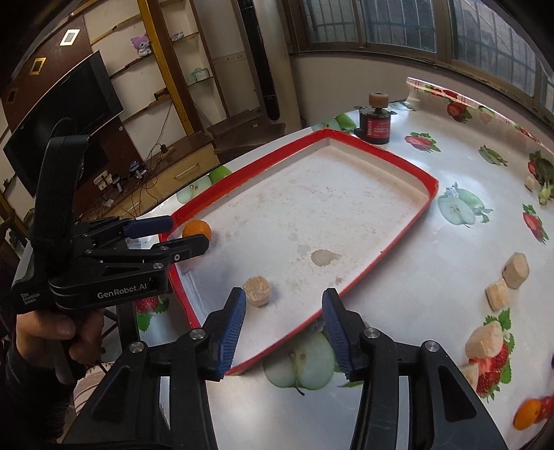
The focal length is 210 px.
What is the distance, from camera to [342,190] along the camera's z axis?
0.842ft

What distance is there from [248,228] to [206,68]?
193.7 centimetres

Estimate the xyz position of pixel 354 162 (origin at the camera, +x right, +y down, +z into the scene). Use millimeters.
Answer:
(107, -113, 291)

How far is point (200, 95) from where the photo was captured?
1.534 metres

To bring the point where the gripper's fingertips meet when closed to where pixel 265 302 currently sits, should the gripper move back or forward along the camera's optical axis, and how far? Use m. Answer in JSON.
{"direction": "forward", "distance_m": 0.050}

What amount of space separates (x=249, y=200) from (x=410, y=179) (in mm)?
218

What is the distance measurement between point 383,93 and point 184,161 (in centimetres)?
161.0

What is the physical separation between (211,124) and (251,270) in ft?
6.858

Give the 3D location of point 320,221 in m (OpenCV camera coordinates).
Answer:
(0.041, -0.019, 0.233)

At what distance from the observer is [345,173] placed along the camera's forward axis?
277 millimetres

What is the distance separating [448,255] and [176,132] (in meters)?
2.165

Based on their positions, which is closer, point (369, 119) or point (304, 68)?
point (369, 119)

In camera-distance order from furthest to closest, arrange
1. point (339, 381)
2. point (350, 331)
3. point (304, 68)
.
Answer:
point (304, 68), point (339, 381), point (350, 331)

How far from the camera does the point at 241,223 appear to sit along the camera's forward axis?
0.829 ft

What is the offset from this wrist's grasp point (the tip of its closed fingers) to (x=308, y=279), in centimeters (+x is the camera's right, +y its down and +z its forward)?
(2.3, 0.1, 6.4)

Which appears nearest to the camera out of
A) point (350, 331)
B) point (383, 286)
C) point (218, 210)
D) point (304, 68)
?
point (350, 331)

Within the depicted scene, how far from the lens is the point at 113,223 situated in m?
0.158

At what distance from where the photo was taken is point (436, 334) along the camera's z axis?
13.5 cm

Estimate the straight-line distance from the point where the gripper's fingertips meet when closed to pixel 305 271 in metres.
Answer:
0.073

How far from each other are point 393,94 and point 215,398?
1666mm

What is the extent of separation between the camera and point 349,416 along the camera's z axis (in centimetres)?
11.3

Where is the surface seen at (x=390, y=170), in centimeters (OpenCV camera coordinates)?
(15.0, -9.5, 25.8)

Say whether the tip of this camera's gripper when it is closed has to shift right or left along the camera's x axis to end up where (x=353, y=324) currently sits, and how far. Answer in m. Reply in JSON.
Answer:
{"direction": "right", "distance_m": 0.030}

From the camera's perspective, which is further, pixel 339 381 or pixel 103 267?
pixel 339 381

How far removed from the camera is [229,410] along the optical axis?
0.130 m

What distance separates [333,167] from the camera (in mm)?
289

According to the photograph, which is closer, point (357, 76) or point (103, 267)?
point (103, 267)
